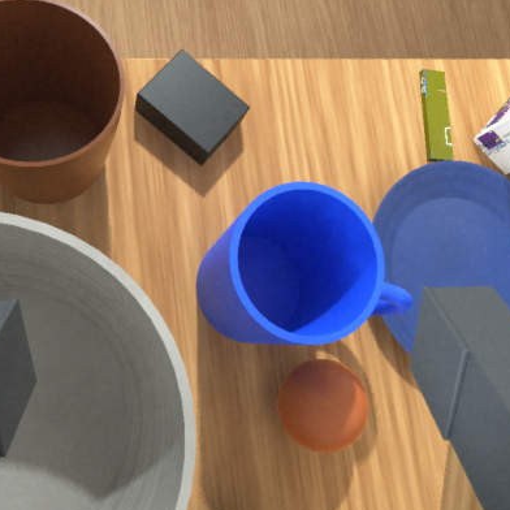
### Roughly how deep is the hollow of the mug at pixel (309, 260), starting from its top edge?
109 millimetres

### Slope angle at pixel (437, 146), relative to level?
0°

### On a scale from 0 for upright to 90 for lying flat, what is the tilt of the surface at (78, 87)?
6°

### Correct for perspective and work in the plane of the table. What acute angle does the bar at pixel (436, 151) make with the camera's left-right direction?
89°

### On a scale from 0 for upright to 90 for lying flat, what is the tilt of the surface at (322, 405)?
66°

